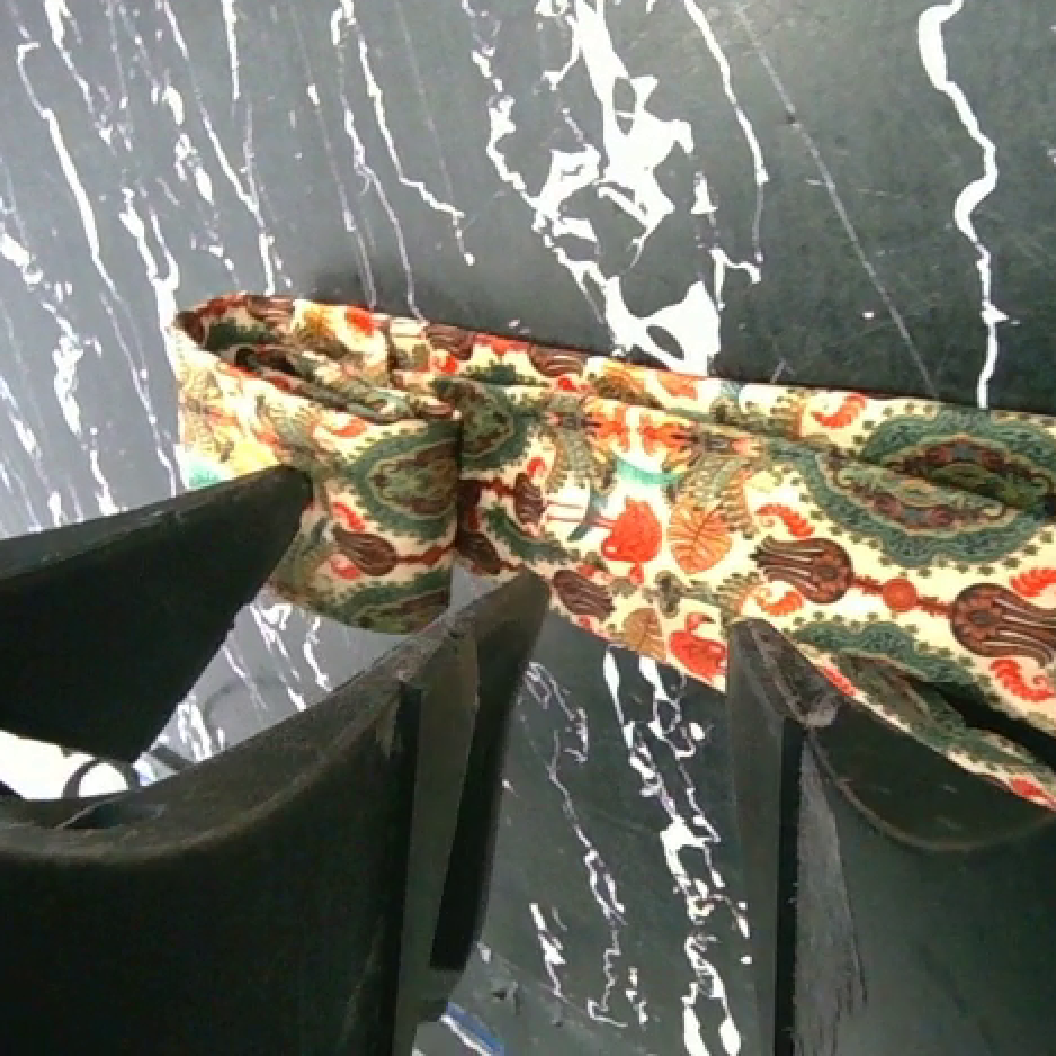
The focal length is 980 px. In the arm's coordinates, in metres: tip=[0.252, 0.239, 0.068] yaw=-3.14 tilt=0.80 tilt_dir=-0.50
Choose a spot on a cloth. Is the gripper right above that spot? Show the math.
Cloth: pixel (940, 537)
Spot straight below the gripper: (746, 543)
Offset right in the image ≈ 0.033 m
Offset up in the image ≈ 0.012 m
Image right, in the arm's axes = (cos(yaw), sin(yaw)) = (cos(-3.14), sin(-3.14)) = (-1.000, -0.002)
Image up, in the arm's axes = (-sin(yaw), cos(yaw)) = (0.002, -1.000)
Move = offset right × image right + offset up × image up = 0.033 × (-1.000, -0.002) + 0.012 × (0.002, -1.000) = (-0.033, -0.012) m
Goal = tip + move = (0.252, 0.239) + (-0.033, -0.012) = (0.219, 0.227) m
Length of the move = √((-0.033)² + (-0.012)²) = 0.035 m
Lined up (within 0.02 m)? 0.035 ≥ 0.02, so no
